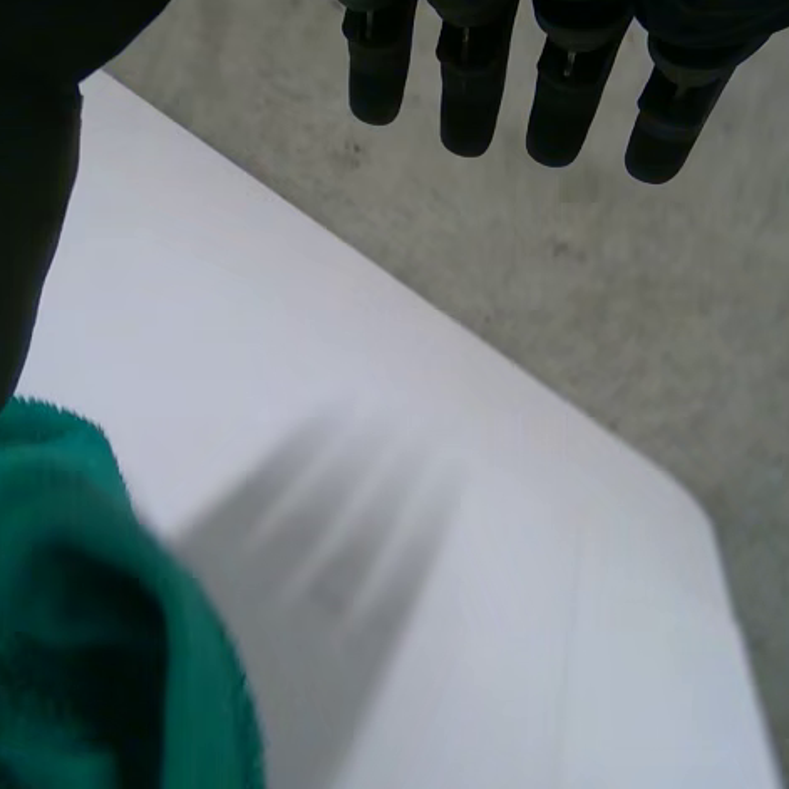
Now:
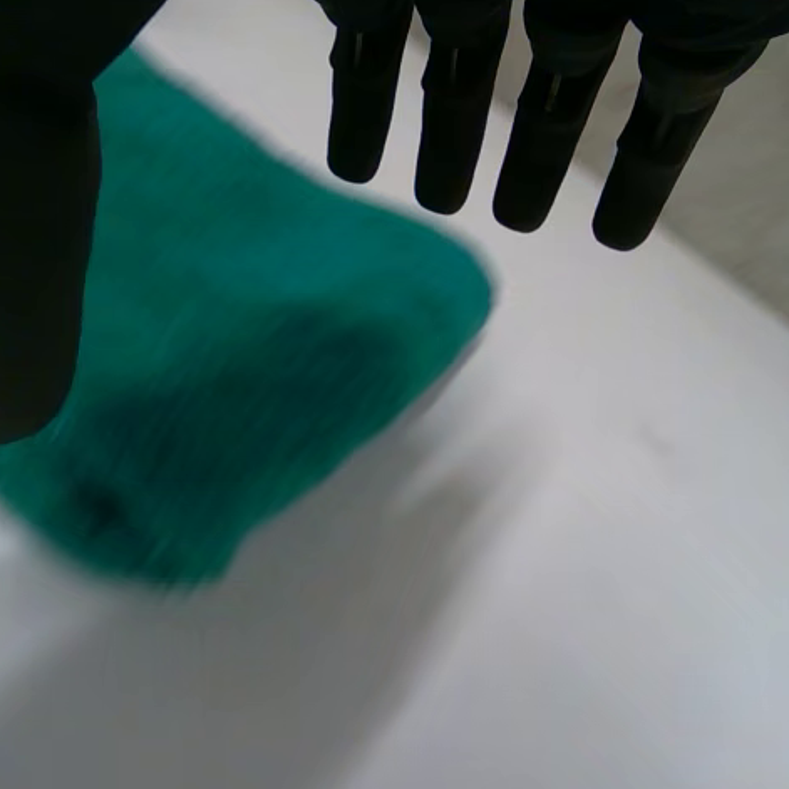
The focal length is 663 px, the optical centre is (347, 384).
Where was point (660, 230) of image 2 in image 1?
[406, 290]
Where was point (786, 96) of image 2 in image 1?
[500, 157]
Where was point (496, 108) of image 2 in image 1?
[229, 168]
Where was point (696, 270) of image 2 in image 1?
[437, 333]
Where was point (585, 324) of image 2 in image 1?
[267, 444]
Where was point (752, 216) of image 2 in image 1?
[488, 274]
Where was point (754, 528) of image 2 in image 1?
[445, 679]
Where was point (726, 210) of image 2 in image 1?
[463, 268]
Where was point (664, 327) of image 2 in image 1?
[377, 421]
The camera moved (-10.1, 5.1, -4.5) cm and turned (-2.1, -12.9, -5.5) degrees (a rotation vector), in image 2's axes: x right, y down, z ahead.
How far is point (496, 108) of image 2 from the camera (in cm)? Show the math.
In image 1: (229, 168)
Lens distortion: small
Without the rotation = (229, 168) rotated by (2.1, 12.9, 5.5) degrees = (401, 140)
Parallax in x = 401 - 496 = -95 px
Pixels from centre = 401 - 347 = 54 px
Depth = (focal length * move right - pixels from centre * move ahead) / parallax = (663 * (-10.1) - 54 * (-4.5)) / (-95) = (-6696.3 - (-243)) / (-95) = -6453.3 / (-95) = 67.9 cm
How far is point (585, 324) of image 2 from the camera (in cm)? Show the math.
In image 1: (267, 444)
Lens distortion: small
Without the rotation = (267, 444) rotated by (2.1, 12.9, 5.5) degrees = (413, 419)
Parallax in x = 413 - 585 = -172 px
Pixels from centre = 413 - 347 = 66 px
Depth = (focal length * move right - pixels from centre * move ahead) / parallax = (663 * (-10.1) - 66 * (-4.5)) / (-172) = (-6696.3 - (-297)) / (-172) = -6399.3 / (-172) = 37.2 cm
